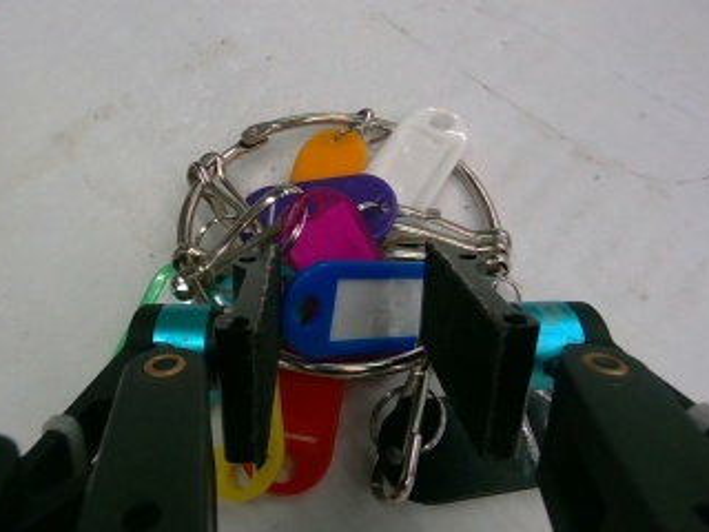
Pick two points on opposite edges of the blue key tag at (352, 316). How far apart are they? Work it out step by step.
Real span ≈ 2.1 cm
Endpoints: (352, 262), (352, 355)
Apparent span = 355 - 262 = 93 px
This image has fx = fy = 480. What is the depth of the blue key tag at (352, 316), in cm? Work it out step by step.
Distance = focal length × real span / apparent span = 480 × 2.1 / 93 = 10.8 cm
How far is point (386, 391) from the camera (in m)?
0.117
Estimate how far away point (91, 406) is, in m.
0.062
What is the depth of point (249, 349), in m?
0.066
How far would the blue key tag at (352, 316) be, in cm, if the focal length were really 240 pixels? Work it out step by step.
Distance = focal length × real span / apparent span = 240 × 2.1 / 93 = 5.4 cm
